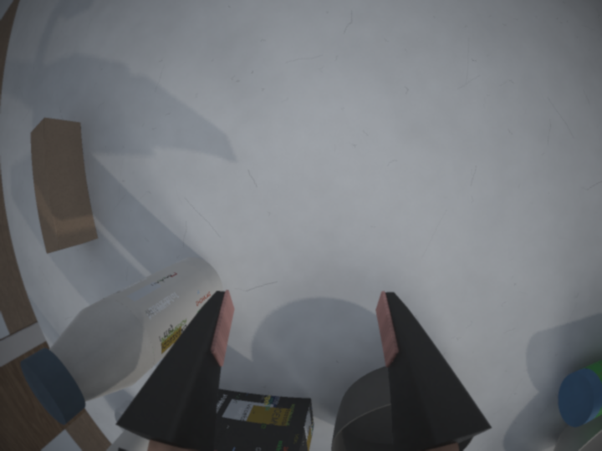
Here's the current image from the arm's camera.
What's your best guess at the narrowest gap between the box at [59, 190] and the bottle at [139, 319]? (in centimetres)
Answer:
9.3
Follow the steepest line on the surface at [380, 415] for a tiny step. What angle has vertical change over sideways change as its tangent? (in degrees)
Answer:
0
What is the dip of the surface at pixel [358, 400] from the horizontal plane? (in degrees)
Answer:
87
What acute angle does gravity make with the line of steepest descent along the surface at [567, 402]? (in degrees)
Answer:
0
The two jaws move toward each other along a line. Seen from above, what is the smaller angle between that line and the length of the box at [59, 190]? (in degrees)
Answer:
76
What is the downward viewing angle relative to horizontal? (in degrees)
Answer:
77
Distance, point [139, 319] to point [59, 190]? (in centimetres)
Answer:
15.9
